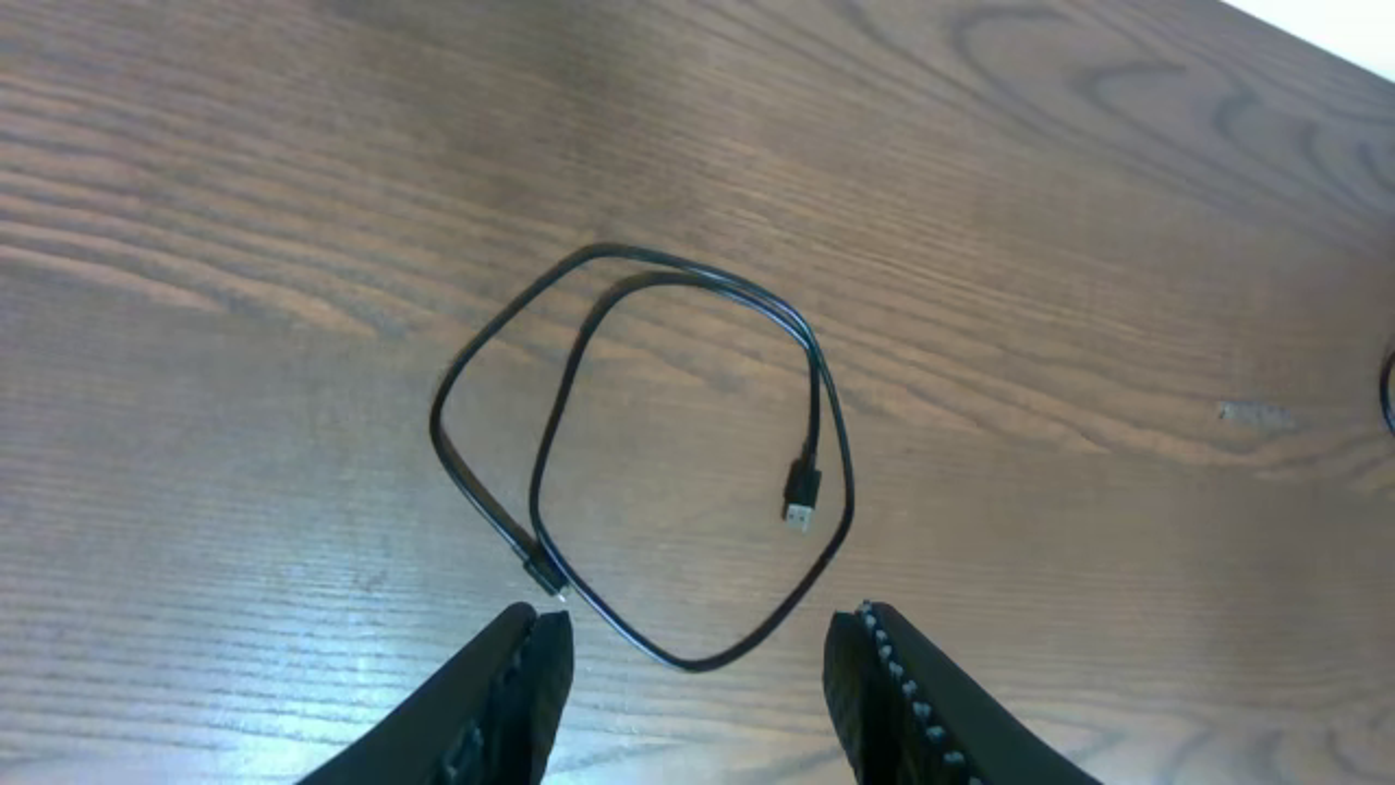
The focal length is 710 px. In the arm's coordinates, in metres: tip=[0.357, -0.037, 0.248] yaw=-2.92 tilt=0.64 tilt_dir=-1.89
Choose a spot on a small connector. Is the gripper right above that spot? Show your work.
Small connector: pixel (801, 487)
Where the gripper would land: (504, 506)
Error right in the image ≈ 0.154 m
Error up in the image ≈ 0.008 m
Image right, in the arm's axes = (cos(yaw), sin(yaw)) = (cos(-2.92), sin(-2.92)) = (-0.976, -0.220)
Image up, in the arm's axes = (-sin(yaw), cos(yaw)) = (0.220, -0.976)
Move = error right * image right + error up * image up = 0.154 * (-0.976, -0.220) + 0.008 * (0.220, -0.976) = (-0.149, -0.042) m
Goal = tip + move = (0.357, -0.037) + (-0.149, -0.042) = (0.208, -0.079) m
Distance to move = sqrt((-0.149)^2 + (-0.042)^2) = 0.155 m
Lined up (within 0.02 m)? 0.155 >= 0.02, so no
